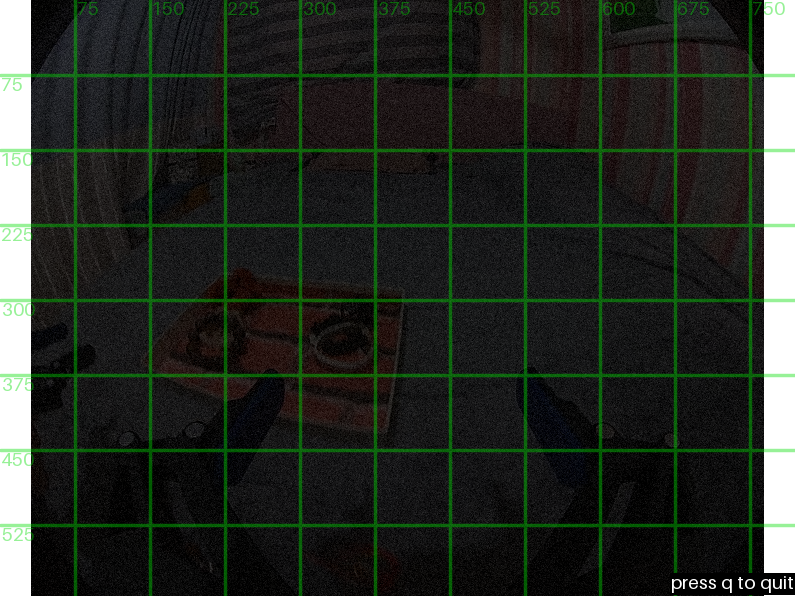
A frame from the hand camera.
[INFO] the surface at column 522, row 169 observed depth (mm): 1163
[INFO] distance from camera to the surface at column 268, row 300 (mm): 434
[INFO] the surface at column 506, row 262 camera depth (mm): 587
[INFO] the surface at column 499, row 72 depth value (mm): 1377
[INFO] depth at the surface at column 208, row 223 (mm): 730
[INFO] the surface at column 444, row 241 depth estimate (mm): 663
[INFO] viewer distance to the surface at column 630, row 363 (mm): 287
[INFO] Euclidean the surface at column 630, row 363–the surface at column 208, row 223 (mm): 1067
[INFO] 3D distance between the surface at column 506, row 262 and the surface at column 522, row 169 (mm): 851
